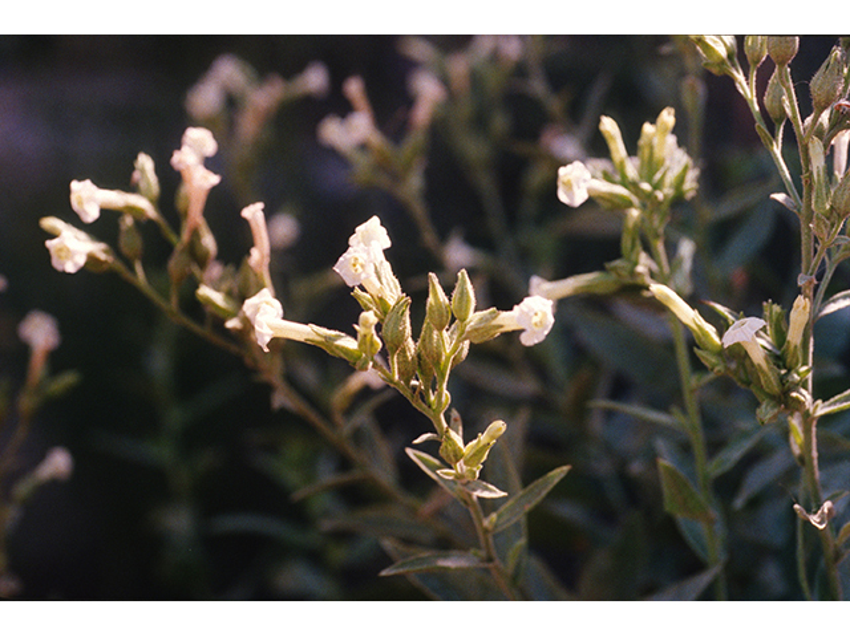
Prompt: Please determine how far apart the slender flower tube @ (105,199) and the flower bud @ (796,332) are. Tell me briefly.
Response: approx 17.1cm

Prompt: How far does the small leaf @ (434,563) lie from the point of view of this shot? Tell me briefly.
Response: Depth: 27.2cm.

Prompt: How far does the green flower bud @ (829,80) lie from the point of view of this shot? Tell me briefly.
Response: Roughly 25.0cm.

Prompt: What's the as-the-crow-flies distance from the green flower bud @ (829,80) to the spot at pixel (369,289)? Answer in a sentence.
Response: I'd say 10.7cm.

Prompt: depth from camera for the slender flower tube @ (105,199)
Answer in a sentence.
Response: It's 30.0cm away.

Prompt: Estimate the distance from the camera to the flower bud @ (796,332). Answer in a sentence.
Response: Its depth is about 25.2cm.

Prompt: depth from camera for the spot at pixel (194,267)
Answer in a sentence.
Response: It's 30.8cm away.

